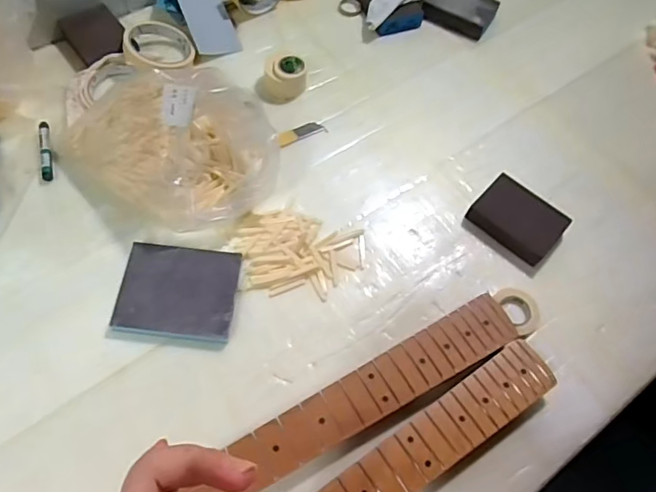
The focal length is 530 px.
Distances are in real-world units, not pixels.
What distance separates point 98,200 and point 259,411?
0.30 meters

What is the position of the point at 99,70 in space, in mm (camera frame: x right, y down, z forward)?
(-297, -227, 679)

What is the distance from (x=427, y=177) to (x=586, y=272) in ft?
0.69

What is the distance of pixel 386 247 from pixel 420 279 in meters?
0.05

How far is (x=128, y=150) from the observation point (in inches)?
23.00

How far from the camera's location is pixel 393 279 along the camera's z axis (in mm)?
587

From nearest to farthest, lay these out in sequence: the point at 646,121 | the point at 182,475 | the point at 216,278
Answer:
1. the point at 182,475
2. the point at 216,278
3. the point at 646,121

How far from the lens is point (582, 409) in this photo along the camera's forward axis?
0.53m

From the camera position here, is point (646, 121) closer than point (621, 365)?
No

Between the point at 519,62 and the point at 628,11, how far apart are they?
255mm

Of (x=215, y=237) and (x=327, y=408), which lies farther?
(x=215, y=237)

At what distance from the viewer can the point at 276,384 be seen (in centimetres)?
51.8

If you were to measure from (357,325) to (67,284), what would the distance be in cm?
30.7

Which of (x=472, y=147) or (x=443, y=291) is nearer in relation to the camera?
(x=443, y=291)

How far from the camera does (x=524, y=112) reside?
2.278 ft

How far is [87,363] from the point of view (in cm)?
51.1

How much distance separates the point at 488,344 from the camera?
0.54m

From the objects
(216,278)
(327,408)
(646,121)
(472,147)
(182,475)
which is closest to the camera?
(182,475)

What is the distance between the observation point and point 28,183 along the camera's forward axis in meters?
0.61

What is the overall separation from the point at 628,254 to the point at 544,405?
215 millimetres

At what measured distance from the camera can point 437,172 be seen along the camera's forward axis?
66.9 centimetres

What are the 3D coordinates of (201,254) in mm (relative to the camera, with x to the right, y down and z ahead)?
(-137, 10, 567)

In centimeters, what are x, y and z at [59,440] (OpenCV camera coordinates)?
(-25.0, 18.2, 48.3)
